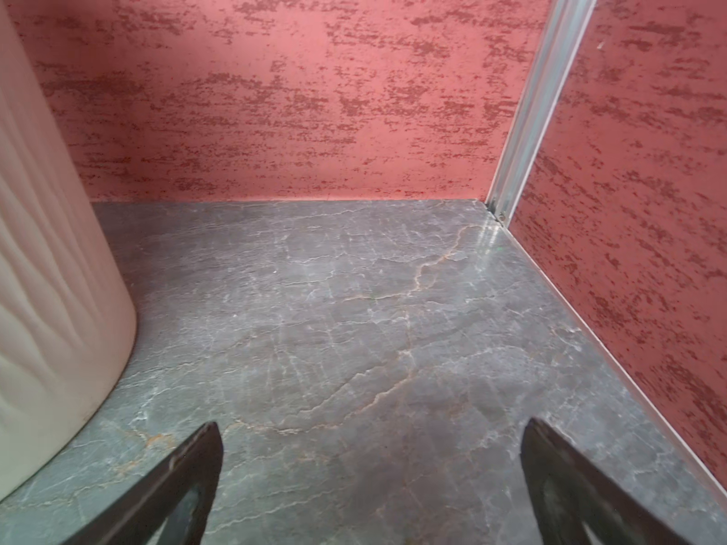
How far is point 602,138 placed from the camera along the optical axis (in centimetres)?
33.2

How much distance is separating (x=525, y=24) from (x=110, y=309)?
505mm

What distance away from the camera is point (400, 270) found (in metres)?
0.336

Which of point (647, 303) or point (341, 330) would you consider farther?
point (647, 303)

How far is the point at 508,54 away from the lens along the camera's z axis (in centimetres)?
37.9

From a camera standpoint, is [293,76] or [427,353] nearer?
[427,353]

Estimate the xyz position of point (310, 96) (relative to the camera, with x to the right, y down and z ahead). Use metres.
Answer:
(-0.065, -0.205, 0.375)

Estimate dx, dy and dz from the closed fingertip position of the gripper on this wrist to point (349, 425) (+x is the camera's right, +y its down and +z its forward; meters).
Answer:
(-0.010, 0.051, 0.119)

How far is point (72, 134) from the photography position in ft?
1.206

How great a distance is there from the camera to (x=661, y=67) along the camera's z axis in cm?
27.0

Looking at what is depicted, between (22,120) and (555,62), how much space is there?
49.2cm

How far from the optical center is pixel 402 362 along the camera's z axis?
25.3 centimetres

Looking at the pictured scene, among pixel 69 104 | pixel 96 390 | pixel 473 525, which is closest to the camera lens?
pixel 473 525

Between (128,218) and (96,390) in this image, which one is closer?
(96,390)

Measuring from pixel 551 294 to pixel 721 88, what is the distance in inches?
7.77

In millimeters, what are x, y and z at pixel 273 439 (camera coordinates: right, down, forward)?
(-59, 103, 206)

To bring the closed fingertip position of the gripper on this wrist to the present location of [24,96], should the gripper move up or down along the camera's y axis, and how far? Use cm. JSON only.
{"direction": "up", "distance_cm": 12.8}

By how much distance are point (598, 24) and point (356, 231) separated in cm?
34.4

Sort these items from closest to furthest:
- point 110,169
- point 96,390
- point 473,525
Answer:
point 473,525 → point 96,390 → point 110,169

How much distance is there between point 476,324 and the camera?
287 mm

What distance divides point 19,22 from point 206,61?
0.170 metres

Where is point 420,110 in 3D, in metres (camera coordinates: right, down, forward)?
(0.077, -0.204, 0.405)

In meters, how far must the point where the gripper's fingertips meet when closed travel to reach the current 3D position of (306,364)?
0.158

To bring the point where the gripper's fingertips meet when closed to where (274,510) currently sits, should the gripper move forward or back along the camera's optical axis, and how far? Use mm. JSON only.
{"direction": "forward", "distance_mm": 83}

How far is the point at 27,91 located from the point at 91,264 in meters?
0.091

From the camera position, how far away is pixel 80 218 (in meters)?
0.186

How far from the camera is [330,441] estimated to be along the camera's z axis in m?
0.207
